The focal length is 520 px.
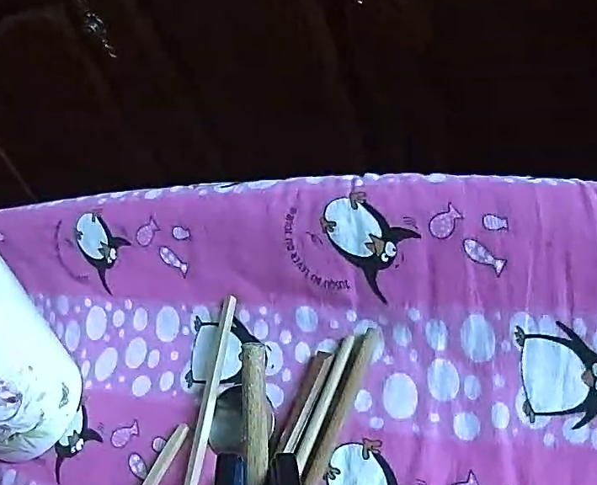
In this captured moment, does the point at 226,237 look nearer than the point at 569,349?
No

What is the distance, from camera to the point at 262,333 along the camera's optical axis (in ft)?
0.994

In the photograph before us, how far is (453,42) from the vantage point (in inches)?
26.08

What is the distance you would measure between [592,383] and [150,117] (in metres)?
0.806

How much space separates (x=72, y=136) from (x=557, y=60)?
2.749 ft

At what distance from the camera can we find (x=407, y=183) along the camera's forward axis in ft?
0.962

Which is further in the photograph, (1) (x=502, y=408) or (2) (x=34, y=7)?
(2) (x=34, y=7)

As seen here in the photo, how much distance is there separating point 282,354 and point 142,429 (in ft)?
0.308

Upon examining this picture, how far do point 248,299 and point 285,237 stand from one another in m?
0.045

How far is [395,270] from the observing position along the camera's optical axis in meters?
0.282

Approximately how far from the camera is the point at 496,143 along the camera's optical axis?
75.9 centimetres

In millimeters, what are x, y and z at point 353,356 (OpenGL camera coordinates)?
(30, -61, -276)

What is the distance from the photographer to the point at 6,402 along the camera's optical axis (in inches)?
9.82

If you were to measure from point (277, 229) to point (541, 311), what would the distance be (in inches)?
6.17

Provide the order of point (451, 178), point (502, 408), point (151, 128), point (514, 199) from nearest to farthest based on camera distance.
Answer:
1. point (502, 408)
2. point (514, 199)
3. point (451, 178)
4. point (151, 128)

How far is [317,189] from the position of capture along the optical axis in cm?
31.1

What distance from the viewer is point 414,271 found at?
27.8 cm

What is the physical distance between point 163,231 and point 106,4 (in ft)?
1.828

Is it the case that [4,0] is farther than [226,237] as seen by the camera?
Yes

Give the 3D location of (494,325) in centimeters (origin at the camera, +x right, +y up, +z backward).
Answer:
(10.3, -4.0, -25.6)

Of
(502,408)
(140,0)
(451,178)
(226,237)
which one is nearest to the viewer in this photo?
(502,408)

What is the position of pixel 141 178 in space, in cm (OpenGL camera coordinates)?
(-30.1, 13.1, -97.5)

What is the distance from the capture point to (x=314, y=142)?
843 millimetres
